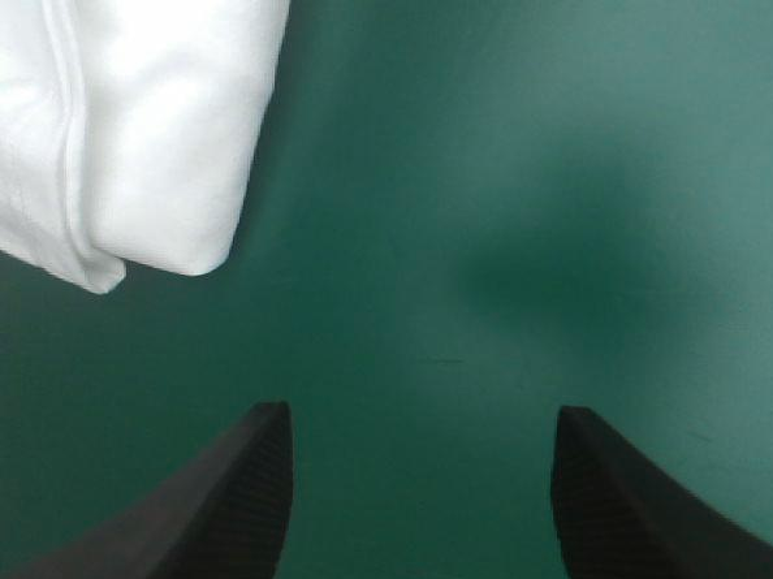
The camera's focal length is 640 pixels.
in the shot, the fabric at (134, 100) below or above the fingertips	Above.
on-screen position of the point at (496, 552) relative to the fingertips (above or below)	Below.
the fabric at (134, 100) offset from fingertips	8.0 cm left, 5.7 cm up, 8.5 cm forward.
